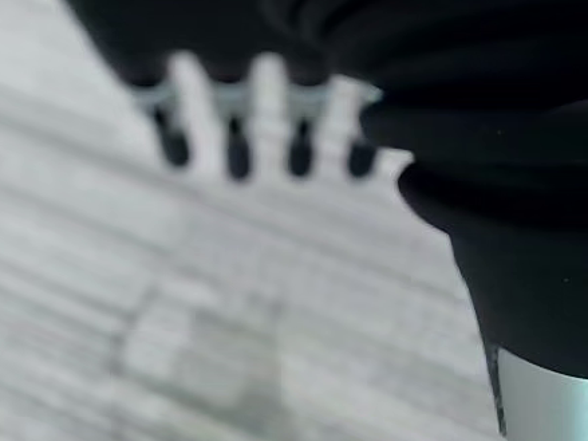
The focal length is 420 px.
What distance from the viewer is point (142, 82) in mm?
128

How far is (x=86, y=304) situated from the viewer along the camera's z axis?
0.38 m

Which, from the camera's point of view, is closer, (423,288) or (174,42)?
(174,42)

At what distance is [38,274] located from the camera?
15.55 inches

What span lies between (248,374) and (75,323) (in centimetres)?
16.4

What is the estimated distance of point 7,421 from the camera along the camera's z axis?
33.3 cm

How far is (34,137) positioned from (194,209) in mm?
207

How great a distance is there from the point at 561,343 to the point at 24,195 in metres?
0.49

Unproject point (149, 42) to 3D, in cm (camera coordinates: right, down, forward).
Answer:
(-3.7, -4.6, 11.1)

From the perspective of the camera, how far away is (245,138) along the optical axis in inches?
6.88

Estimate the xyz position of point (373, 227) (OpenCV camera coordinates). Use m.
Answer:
(0.081, 0.007, 0.427)

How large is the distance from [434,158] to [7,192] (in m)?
0.48

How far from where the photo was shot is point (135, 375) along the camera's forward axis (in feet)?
1.16

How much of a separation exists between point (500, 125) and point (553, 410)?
0.219 feet

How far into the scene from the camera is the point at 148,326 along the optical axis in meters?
0.37

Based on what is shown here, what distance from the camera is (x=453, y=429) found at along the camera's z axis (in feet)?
1.11

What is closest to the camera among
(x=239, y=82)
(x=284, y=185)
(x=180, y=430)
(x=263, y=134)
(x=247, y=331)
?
(x=239, y=82)

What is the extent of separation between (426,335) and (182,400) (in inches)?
8.72

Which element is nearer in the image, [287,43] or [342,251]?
[287,43]

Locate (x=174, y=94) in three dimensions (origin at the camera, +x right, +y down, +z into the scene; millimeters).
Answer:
(-40, -42, 145)

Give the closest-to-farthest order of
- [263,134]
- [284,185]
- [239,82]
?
[239,82] < [284,185] < [263,134]

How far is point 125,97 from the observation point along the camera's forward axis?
50.2 centimetres

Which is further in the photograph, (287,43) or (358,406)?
(358,406)
